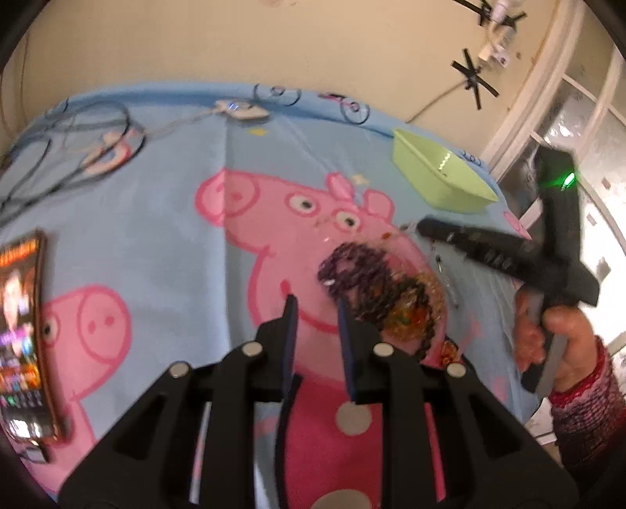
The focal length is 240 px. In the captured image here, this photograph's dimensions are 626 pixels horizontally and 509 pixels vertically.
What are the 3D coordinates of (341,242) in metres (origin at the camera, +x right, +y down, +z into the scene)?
(0.022, -0.006, 0.209)

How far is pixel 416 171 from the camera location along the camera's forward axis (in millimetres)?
319

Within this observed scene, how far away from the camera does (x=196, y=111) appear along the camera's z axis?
291mm

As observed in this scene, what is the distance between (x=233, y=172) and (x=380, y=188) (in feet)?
0.591

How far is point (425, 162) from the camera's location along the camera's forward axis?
287 mm

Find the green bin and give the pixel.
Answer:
(441, 171)

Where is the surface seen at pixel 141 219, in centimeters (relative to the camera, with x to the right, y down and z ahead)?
(-13.9, -2.3, 15.5)

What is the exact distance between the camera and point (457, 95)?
0.448 m

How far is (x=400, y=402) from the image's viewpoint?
5.4 cm

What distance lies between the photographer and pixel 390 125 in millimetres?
450

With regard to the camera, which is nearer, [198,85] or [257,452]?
[257,452]

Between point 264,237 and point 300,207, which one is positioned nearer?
point 264,237

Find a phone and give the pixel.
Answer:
[24, 332]

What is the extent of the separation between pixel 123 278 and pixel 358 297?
0.547ft

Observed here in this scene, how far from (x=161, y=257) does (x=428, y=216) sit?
11.90 inches

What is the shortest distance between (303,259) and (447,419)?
14.8cm

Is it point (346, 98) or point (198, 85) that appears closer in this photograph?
point (198, 85)

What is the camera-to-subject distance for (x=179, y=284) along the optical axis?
0.449 ft

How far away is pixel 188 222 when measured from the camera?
169 millimetres
